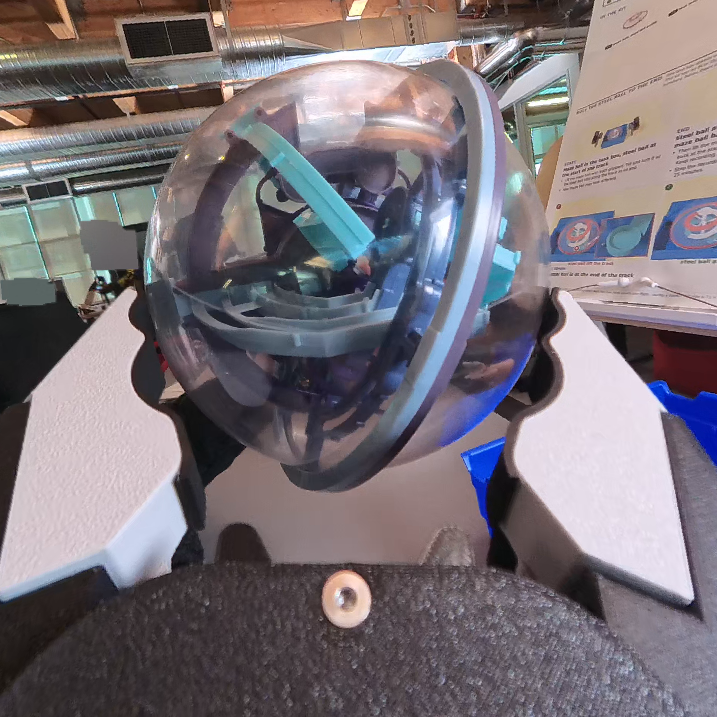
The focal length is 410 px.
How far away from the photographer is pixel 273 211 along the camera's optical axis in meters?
0.110

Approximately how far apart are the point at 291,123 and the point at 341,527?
0.405m

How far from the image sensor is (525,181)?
0.117 meters

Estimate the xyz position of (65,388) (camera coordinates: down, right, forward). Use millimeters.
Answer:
(5, -61, 85)

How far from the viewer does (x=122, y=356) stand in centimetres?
9.3

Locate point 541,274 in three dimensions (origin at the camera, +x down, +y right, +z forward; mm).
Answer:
(-26, 54, 120)

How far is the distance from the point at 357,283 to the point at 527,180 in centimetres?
6.1

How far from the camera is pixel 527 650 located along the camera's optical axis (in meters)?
0.050

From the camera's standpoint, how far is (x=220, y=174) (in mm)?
114

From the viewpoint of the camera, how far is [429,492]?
18.35 inches

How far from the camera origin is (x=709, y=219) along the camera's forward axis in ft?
1.168

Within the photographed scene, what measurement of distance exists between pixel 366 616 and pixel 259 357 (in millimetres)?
76

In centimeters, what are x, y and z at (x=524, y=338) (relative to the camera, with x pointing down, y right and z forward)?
(-0.7, 4.9, 12.2)

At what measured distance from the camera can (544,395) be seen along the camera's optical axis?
0.319ft

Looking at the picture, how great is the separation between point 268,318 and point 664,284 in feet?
1.386

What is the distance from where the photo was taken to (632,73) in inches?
16.96

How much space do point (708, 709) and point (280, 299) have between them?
0.101 metres
